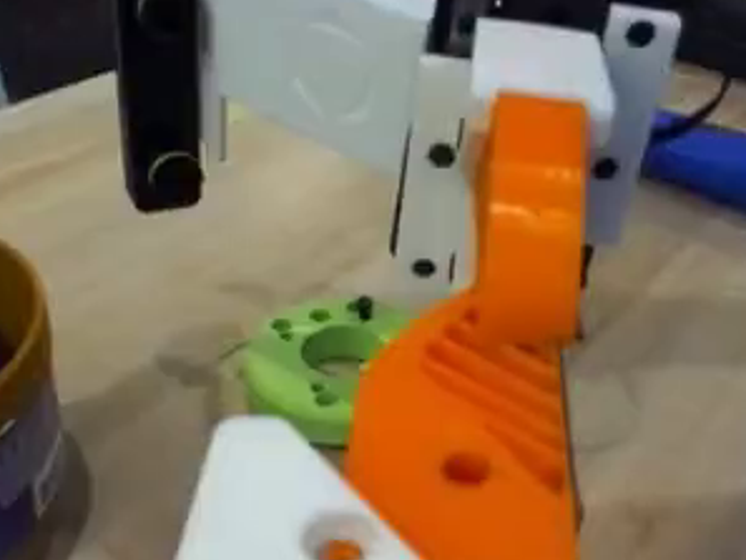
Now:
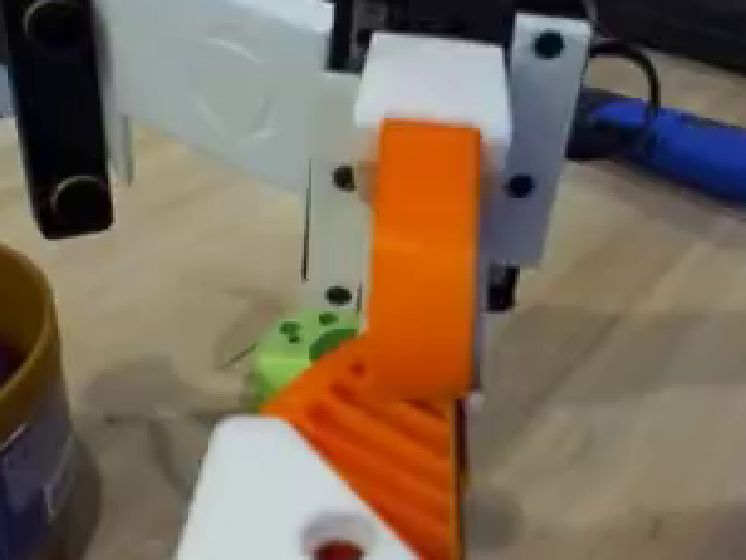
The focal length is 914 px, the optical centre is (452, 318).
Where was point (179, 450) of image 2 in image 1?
[171, 447]
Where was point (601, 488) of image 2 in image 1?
[593, 488]
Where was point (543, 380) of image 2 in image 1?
hidden
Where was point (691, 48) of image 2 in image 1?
[685, 50]
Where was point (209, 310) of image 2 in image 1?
[201, 305]
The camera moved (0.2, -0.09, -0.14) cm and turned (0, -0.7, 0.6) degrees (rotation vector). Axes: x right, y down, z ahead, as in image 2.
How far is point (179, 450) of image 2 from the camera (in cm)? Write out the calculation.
Match in image 1: (171, 447)
Lens distortion: small
With the camera's turn undone = (171, 447) rotated by (0, 0.7, -0.6) degrees = (185, 449)
Disparity in x = 185 - 179 = 6 px, too small to triangulate
Depth ≈ 39.2 cm
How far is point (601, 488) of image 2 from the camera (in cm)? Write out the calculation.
Match in image 1: (593, 488)
Lens distortion: small
With the camera's turn undone = (593, 488) rotated by (0, 0.7, -0.6) degrees = (606, 487)
Disparity in x = 606 - 601 = 5 px, too small to triangulate
Depth ≈ 38.9 cm
